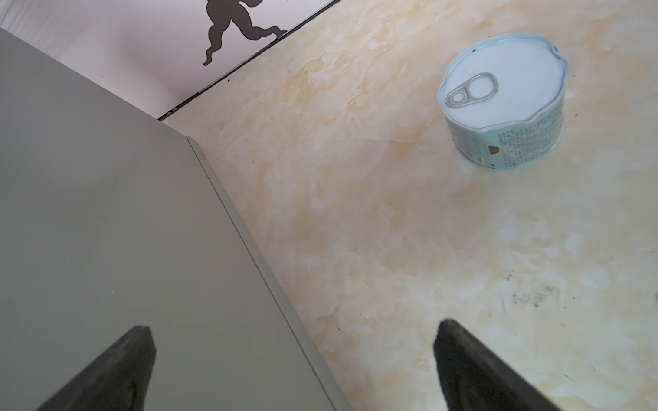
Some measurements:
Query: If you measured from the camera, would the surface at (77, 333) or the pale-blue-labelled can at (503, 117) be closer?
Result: The surface at (77, 333) is closer to the camera.
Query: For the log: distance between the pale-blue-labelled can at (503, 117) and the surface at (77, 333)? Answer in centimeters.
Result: I'd say 27.1 cm.
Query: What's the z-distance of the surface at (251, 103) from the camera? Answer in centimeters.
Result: Its depth is about 47.0 cm.
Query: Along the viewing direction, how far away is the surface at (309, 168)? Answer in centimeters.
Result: Its depth is about 36.0 cm.
